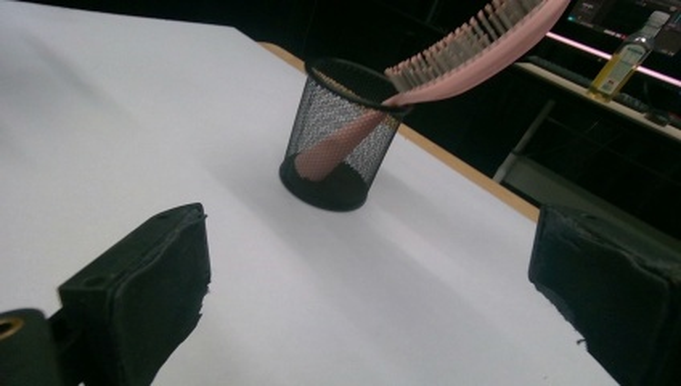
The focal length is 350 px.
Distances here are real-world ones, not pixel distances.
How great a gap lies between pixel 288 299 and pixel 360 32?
57.97 inches

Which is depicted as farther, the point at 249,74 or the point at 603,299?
the point at 249,74

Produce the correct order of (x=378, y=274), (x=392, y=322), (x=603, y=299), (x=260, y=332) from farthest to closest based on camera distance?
(x=378, y=274) > (x=392, y=322) > (x=260, y=332) > (x=603, y=299)

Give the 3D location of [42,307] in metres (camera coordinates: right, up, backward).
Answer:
(-0.137, -0.053, -0.160)

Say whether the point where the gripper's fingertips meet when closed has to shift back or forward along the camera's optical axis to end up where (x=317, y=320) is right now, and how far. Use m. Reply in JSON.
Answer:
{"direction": "forward", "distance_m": 0.090}

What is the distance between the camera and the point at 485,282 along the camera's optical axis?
28.2cm

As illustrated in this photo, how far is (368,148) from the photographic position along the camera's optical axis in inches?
10.47

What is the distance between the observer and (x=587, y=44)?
4.301 feet

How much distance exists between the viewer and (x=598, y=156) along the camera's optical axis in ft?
4.885

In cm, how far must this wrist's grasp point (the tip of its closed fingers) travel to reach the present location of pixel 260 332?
11.1

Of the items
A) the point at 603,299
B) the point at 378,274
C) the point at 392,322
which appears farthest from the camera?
the point at 378,274

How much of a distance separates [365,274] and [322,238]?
0.042 m

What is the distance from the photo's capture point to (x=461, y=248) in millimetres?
310

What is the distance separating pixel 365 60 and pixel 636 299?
1.596m

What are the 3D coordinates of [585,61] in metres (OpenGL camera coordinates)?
(0.966, 0.515, -1.362)

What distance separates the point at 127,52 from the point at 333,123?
1.027 ft

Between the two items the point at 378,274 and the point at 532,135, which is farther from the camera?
the point at 532,135

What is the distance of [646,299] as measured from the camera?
0.203 ft

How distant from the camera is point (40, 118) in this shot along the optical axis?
265mm

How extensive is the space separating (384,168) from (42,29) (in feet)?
1.331

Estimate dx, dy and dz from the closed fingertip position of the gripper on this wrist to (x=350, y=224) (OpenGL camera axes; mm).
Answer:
(0, -19, -174)

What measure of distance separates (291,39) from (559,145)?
1265 millimetres

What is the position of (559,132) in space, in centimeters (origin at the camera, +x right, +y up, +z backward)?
(96.8, 26.5, -152.7)

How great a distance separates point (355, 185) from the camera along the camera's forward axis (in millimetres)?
287

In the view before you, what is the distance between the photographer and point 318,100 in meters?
0.249

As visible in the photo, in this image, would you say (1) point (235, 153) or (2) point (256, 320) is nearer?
(2) point (256, 320)

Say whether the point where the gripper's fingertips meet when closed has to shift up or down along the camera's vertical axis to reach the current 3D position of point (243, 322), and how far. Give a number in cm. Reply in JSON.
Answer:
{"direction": "down", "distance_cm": 6.3}
